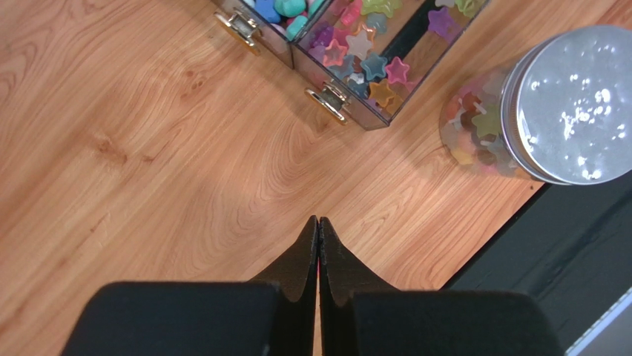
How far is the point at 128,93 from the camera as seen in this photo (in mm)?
260

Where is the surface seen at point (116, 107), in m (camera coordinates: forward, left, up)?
(0.261, 0.169, 0.060)

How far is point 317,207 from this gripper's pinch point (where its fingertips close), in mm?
124

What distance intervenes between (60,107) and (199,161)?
0.121m

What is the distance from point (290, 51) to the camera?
0.213 meters

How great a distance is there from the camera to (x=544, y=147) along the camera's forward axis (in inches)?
6.80

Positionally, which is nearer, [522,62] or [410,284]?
[522,62]

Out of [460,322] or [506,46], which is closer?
[460,322]

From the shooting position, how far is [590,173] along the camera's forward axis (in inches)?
6.88

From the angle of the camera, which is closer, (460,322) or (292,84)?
(460,322)

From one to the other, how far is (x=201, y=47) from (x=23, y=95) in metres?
0.149

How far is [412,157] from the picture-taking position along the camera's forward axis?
27.3 cm

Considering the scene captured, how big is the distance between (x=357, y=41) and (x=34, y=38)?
25.8 cm

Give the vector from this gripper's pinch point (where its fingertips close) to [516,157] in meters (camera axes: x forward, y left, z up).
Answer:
(0.036, -0.115, 0.032)

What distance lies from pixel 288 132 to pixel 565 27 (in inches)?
9.87

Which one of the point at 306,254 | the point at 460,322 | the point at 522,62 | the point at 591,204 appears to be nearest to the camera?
the point at 460,322

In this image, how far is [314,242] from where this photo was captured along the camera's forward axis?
10.6cm

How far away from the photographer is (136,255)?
270 mm

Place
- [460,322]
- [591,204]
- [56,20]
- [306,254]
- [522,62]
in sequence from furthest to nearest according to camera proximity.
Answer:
[591,204] → [56,20] → [522,62] → [306,254] → [460,322]

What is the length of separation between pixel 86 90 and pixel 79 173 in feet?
0.225

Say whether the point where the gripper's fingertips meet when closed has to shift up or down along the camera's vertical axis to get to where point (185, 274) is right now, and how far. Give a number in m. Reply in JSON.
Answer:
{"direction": "down", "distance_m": 0.062}

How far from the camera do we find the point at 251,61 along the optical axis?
0.262 m

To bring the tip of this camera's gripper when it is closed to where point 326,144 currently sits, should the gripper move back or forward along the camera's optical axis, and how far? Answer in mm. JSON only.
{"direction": "forward", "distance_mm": 120}

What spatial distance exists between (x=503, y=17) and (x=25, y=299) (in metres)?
0.469

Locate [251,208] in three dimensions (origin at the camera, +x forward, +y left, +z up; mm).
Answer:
(271, 59, -23)

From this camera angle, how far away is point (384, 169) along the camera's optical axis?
273 millimetres

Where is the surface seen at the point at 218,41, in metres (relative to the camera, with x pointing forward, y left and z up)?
(0.260, 0.084, 0.114)
